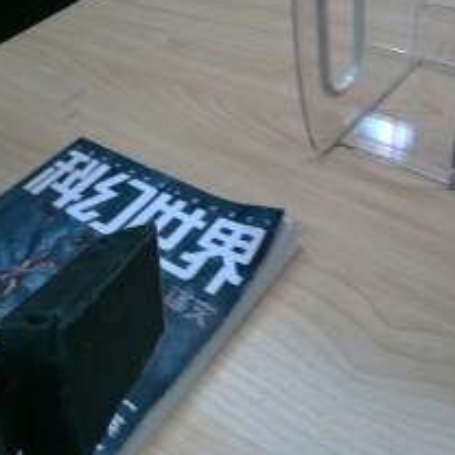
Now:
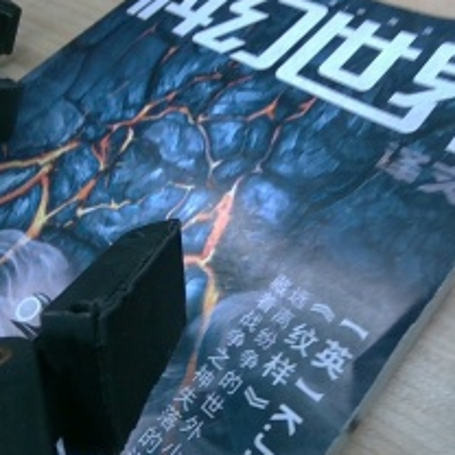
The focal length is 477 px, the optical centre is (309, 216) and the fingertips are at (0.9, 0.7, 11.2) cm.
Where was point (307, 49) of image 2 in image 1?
[138, 220]
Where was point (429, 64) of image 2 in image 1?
[208, 232]
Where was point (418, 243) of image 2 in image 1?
[174, 351]
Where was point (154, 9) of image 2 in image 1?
[42, 187]
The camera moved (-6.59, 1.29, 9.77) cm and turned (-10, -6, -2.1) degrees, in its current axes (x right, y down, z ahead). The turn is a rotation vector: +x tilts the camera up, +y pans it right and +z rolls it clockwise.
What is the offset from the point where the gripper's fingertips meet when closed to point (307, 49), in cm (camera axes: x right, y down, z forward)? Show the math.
Match in image 1: (138, 220)
Lens distortion: small
Without the rotation = (138, 220) rotated by (10, 6, 2.1) degrees = (192, 132)
Parallax in x = 192 - 307 = -115 px
Pixels from centre = 192 - 309 = -117 px
Depth = (focal length * move right - pixels from centre * move ahead) / parallax = (477 * (-6.59) - (-117) * 9.77) / (-115) = (-3143.43 - (-1143.09)) / (-115) = -2000.34 / (-115) = 17.4 cm
Right of the camera = (x - centre x) * depth / focal length = (307 - 309) * 17.4 / 477 = -0.1 cm
Down from the camera = (y - centre y) * depth / focal length = (49 - 216) * 17.4 / 477 = -6.1 cm
Offset = (right, down, depth) - fingertips = (-0.1, -6.1, 17.4) - (0.9, 0.7, 11.2) = (-1.0, -6.8, 6.2) cm
If I closed now, would that point be between the fingertips? no
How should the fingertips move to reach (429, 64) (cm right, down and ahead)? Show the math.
Match in image 1: (208, 232)
Lens distortion: small
Without the rotation = (208, 232) rotated by (10, 6, 2.1) degrees = (260, 146)
Parallax in x = 260 - 429 = -169 px
Pixels from centre = 260 - 309 = -49 px
Depth = (focal length * move right - pixels from centre * move ahead) / parallax = (477 * (-6.59) - (-49) * 9.77) / (-169) = (-3143.43 - (-478.73)) / (-169) = -2664.7 / (-169) = 15.8 cm
Right of the camera = (x - centre x) * depth / focal length = (429 - 309) * 15.8 / 477 = 4.0 cm
Down from the camera = (y - centre y) * depth / focal length = (64 - 216) * 15.8 / 477 = -5.0 cm
Offset = (right, down, depth) - fingertips = (4.0, -5.0, 15.8) - (0.9, 0.7, 11.2) = (3.1, -5.7, 4.6) cm
If I closed now, would that point be between the fingertips? no
